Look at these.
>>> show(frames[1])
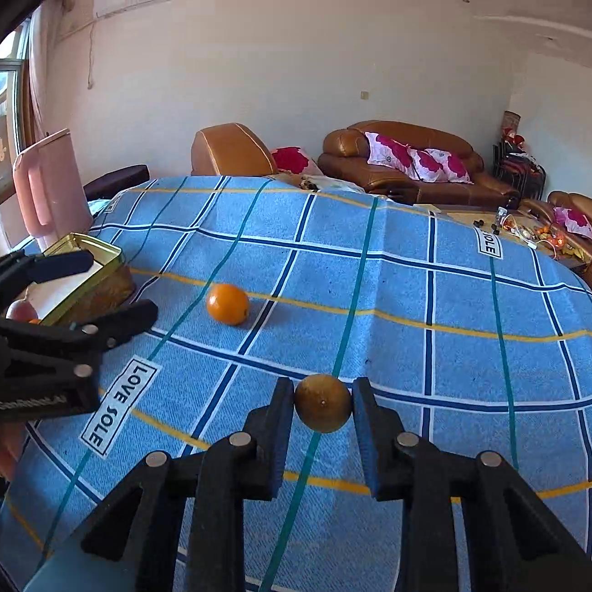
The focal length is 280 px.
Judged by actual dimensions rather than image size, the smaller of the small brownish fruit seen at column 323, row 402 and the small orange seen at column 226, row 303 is the small brownish fruit.
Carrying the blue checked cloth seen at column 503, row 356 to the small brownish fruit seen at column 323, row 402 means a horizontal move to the left in the frame.
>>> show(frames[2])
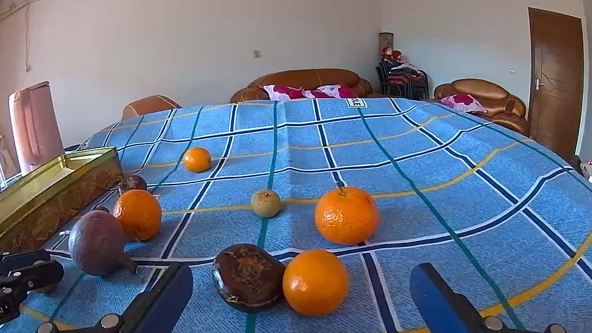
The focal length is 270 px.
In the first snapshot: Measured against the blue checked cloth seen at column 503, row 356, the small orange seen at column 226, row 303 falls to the left in the image.
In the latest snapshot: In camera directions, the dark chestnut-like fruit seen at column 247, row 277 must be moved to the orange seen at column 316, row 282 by 36 millimetres right, 0 millimetres down and 7 millimetres back.
